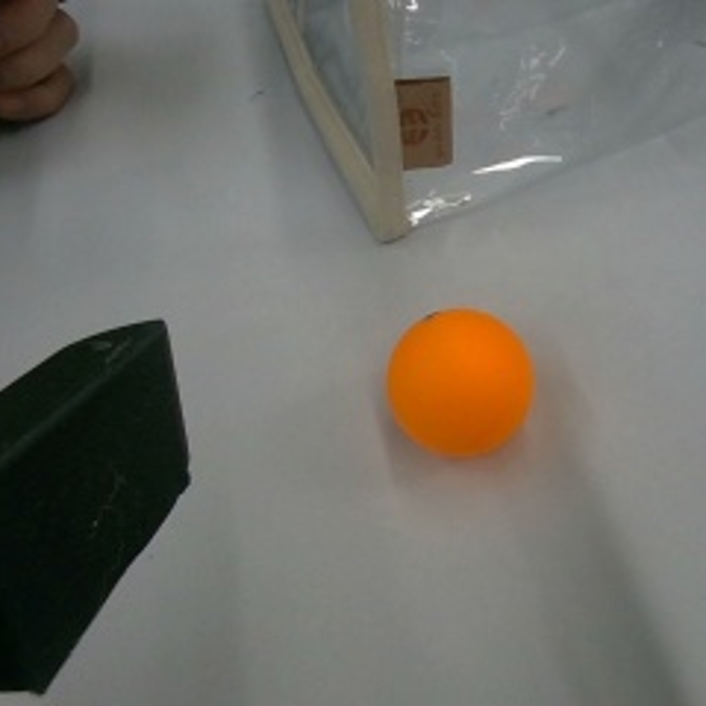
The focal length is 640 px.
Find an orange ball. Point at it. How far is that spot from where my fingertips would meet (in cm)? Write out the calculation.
Where the fingertips would meet: pixel (502, 390), depth ≈ 11.2 cm
Orange ball: pixel (460, 366), depth ≈ 16.1 cm
Ahead = object depth − fingertip depth = 16.1 − 11.2 = 4.9 cm
Right of the fingertips ≈ -0.7 cm
Down from the fingertips ≈ -0.3 cm
Straight-line distance = √(ahead² + right² + down²) = √(4.9² + (-0.7)² + (-0.3)²) = 5.0 cm
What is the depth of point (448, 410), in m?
0.16
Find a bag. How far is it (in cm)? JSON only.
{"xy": [469, 95], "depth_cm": 28.3}
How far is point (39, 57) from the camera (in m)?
0.29
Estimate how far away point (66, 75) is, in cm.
31.5
